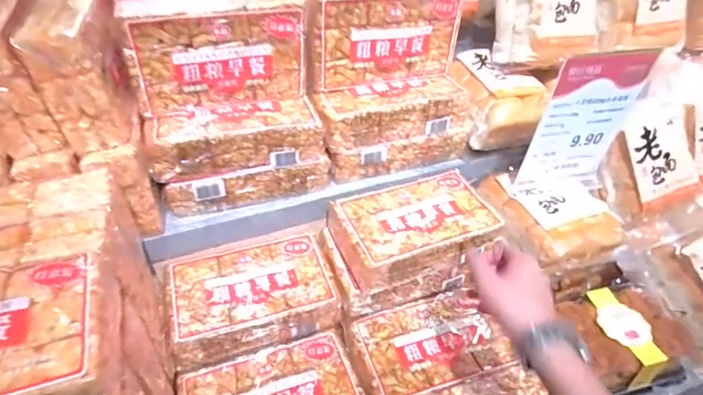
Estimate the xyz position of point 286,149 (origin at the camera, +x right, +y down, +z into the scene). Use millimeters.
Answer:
(-92, -68, 616)

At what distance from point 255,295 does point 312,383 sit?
0.462 ft

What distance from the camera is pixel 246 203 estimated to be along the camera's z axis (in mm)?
642

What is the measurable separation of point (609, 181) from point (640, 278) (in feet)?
0.53

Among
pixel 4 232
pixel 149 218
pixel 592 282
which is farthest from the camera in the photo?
pixel 592 282

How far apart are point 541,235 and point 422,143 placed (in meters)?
0.22

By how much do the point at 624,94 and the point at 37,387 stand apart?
2.392 ft

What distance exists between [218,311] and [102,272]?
208 millimetres

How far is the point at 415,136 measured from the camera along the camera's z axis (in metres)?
0.69

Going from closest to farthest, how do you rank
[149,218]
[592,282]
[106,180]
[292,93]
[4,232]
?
1. [4,232]
2. [106,180]
3. [149,218]
4. [292,93]
5. [592,282]

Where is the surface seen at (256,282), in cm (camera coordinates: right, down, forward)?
(-13.7, 12.2, 62.4)

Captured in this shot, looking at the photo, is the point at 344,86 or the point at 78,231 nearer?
the point at 78,231

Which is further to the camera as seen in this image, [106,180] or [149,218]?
[149,218]

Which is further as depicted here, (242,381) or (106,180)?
(242,381)

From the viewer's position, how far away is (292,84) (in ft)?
2.08

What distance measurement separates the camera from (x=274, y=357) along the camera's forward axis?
0.61 metres

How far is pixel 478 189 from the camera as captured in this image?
0.73 metres

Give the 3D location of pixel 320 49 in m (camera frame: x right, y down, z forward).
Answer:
(-0.044, -0.210, 0.621)

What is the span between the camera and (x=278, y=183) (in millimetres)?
644

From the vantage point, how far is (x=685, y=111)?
70.1 cm

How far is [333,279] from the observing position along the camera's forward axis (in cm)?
64.1

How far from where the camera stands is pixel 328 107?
25.24 inches

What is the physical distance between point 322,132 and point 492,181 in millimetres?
290
